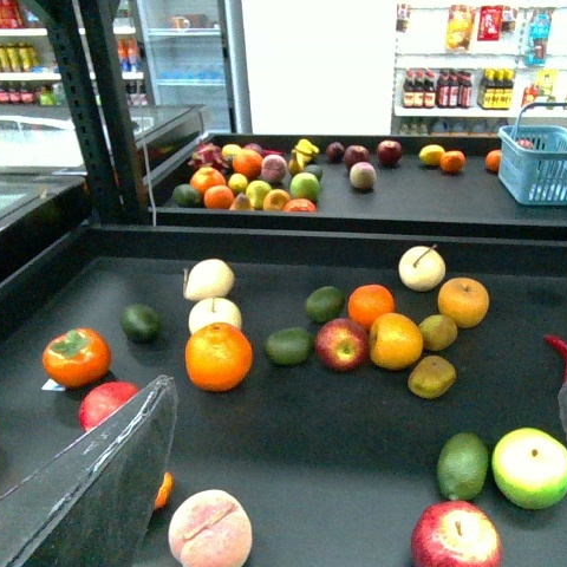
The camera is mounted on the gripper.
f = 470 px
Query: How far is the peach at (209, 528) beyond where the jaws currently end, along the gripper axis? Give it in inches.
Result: 7.4
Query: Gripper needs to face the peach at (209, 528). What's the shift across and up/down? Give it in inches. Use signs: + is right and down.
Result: -4.6, 13.5
